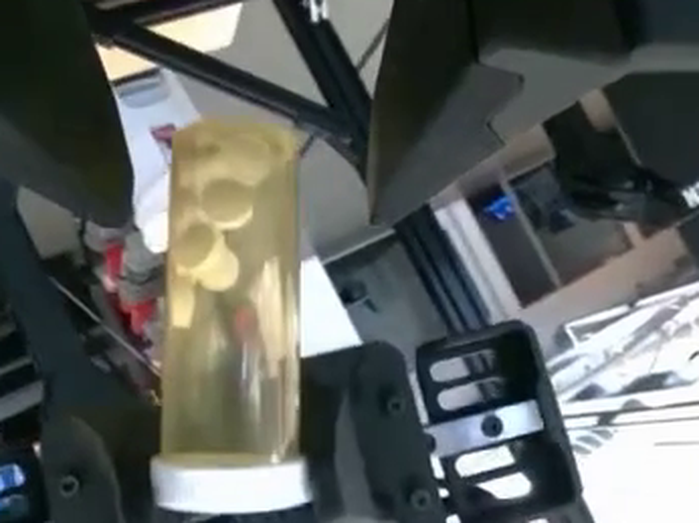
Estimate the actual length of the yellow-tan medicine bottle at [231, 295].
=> about 62 mm
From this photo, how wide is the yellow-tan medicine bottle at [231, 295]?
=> about 22 mm
